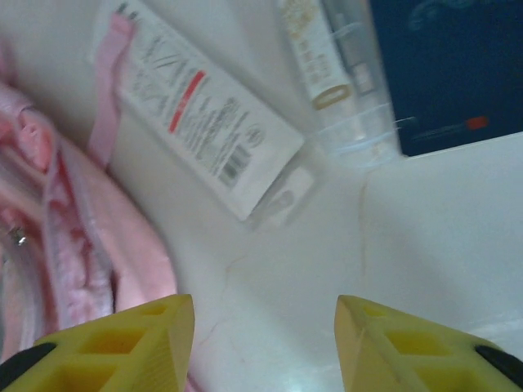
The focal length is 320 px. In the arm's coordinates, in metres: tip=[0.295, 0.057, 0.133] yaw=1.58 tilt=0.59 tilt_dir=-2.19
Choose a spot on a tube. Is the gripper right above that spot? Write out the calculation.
Tube: at (327, 65)
Spot straight below the gripper: (355, 228)
Offset right in the image ≈ -0.015 m
Offset up in the image ≈ 0.094 m
Image right, in the arm's axes = (cos(yaw), sin(yaw)) = (cos(1.58), sin(1.58)) = (-0.009, 1.000)
Image up, in the arm's axes = (-sin(yaw), cos(yaw)) = (-1.000, -0.009)
Move = offset right × image right + offset up × image up = -0.015 × (-0.009, 1.000) + 0.094 × (-1.000, -0.009) = (-0.094, -0.016) m
Goal = tip + move = (0.295, 0.057) + (-0.094, -0.016) = (0.201, 0.041) m
Length of the move = √((-0.094)² + (-0.016)²) = 0.095 m
Lined up (within 0.02 m)? 0.095 ≥ 0.02, so no
